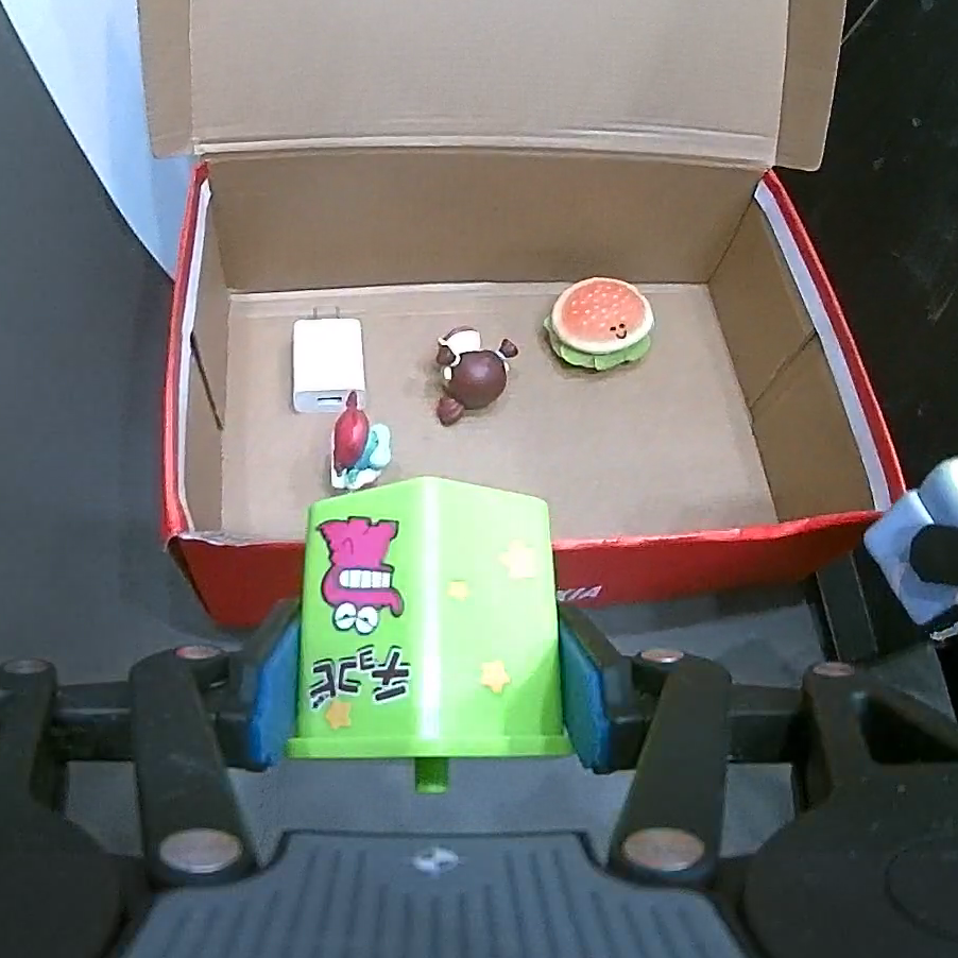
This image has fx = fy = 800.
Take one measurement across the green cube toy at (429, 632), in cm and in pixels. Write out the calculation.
Real span: about 4.5 cm
Opposite edges: (300, 621), (556, 644)
Apparent span = sqrt((556 - 300)^2 + (644 - 621)^2) = 257 px
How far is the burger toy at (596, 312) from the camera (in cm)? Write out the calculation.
Real span: about 5.2 cm
Opposite edges: (588, 279), (609, 367)
Apparent span = sqrt((609 - 588)^2 + (367 - 279)^2) = 90 px
Depth = focal length * real span / apparent span = 800 * 5.2 / 90 = 46.2 cm
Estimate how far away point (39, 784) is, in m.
0.070
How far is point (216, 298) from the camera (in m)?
0.412
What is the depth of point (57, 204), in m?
0.319
